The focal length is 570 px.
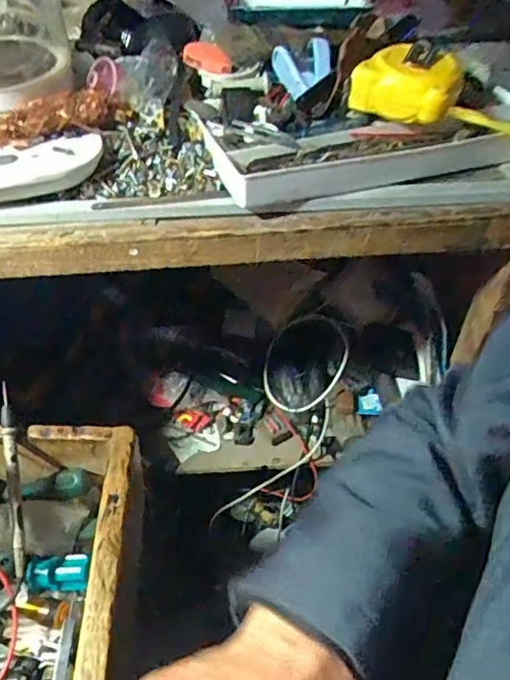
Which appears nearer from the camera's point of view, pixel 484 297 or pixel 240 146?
pixel 240 146

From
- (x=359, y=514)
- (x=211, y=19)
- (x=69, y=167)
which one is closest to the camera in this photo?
(x=359, y=514)

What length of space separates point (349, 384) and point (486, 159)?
1.102ft

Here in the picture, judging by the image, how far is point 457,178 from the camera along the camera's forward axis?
1.591 ft

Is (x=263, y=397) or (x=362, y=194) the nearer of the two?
(x=362, y=194)

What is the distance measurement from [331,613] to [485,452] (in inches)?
5.13

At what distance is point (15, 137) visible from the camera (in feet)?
1.497

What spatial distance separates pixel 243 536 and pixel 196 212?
2.060 ft

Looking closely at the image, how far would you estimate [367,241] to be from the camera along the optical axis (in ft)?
1.513

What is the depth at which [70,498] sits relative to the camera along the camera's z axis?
1.475 ft

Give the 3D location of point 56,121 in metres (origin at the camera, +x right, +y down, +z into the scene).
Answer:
(-0.162, -0.176, 0.463)

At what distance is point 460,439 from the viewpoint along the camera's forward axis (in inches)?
14.32

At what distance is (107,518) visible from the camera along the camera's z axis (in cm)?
38.6

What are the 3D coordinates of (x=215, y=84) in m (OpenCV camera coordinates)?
(-0.036, -0.221, 0.510)

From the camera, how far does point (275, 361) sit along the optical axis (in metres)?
0.811

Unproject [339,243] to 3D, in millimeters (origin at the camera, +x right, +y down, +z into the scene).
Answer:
(65, -74, 457)

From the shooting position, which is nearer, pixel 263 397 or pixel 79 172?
pixel 79 172

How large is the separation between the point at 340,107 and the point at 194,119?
0.399ft

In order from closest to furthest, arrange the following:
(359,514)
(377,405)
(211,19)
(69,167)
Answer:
(359,514)
(69,167)
(211,19)
(377,405)

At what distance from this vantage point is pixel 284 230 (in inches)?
17.78

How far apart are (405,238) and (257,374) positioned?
1.217ft

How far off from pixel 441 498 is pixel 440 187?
24.8 cm

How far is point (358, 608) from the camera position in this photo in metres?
0.296
